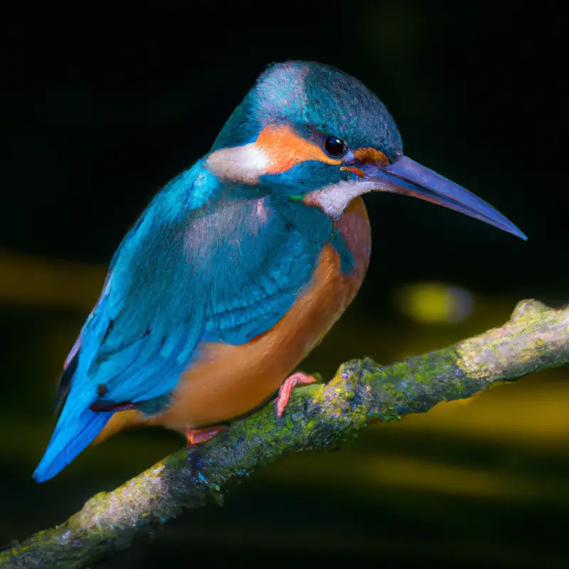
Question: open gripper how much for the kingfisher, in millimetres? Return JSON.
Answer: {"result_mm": 54}

